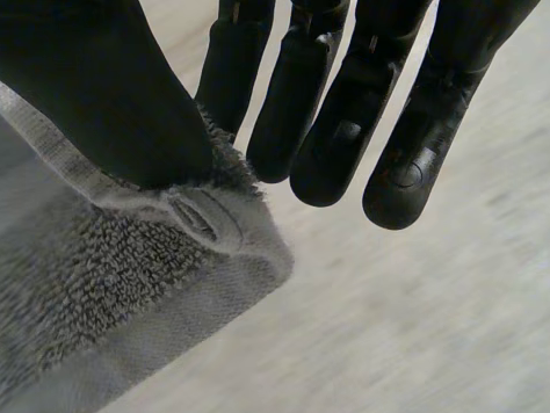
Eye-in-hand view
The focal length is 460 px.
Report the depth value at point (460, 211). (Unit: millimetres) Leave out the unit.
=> 622
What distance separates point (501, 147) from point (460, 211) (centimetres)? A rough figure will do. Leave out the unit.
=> 11
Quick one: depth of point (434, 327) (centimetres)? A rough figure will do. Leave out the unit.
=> 59
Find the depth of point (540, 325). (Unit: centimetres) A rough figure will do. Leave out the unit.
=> 60
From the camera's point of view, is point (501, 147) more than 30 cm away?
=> Yes.
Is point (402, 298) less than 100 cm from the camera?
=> Yes.
